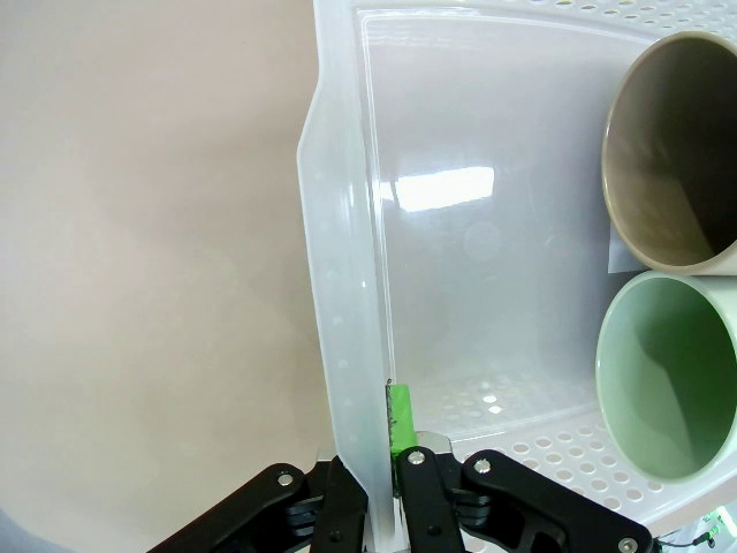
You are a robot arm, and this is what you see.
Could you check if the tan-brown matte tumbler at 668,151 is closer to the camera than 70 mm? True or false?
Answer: false
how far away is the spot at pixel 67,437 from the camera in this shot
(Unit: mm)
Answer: 223 mm
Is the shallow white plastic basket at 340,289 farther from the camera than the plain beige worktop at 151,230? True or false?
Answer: false
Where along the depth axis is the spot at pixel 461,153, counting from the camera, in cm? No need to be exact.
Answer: 16 cm
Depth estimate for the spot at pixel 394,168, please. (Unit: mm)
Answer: 167 mm
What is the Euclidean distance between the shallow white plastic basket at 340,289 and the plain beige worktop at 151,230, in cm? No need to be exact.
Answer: 13 cm
